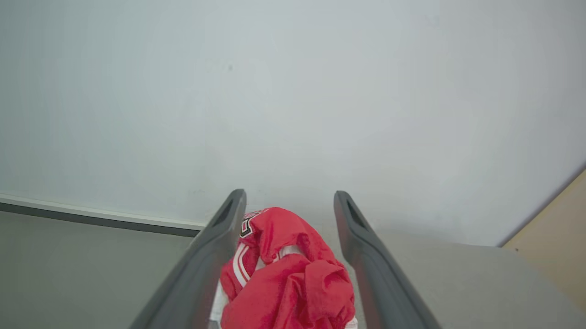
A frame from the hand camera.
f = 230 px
How far is the spot at pixel x=470, y=97 to the spot at pixel x=60, y=185?
A) 0.603 m B) 1.191 m C) 2.352 m D) 0.306 m
B
Does the spot at pixel x=80, y=60 sit beyond the 0.2 m mark from the camera?
A) Yes B) No
A
How far from the camera would you say the spot at pixel x=285, y=109 is?
A) 0.153 m B) 0.567 m C) 1.092 m D) 0.294 m
B
I need to know which of the spot at pixel x=60, y=185 and the spot at pixel x=290, y=42 is farther from the camera.
A) the spot at pixel x=60, y=185 B) the spot at pixel x=290, y=42
A
What distance is the spot at pixel x=268, y=104 from the camera at?
A) 0.558 m B) 0.839 m
A
Less than 0.27 m between the lens and the spot at pixel x=470, y=97?
A) Yes B) No
B
What's the depth to the spot at pixel x=356, y=74?
A) 0.300 m B) 0.530 m C) 0.935 m D) 0.170 m
B
What's the straight distance from the spot at pixel x=356, y=74 over to the spot at pixel x=290, y=42?
A) 0.089 m B) 0.169 m
B
